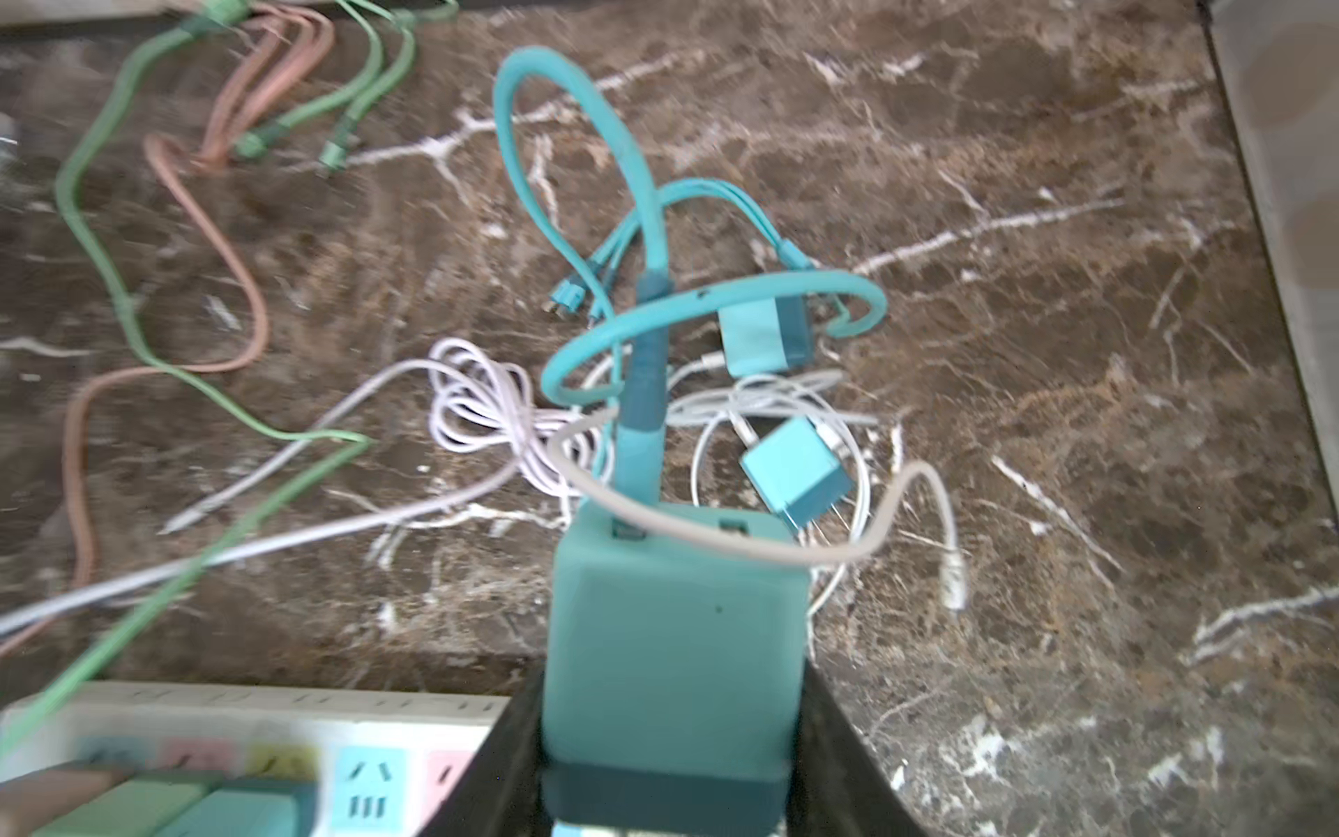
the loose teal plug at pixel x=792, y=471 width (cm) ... 4.2
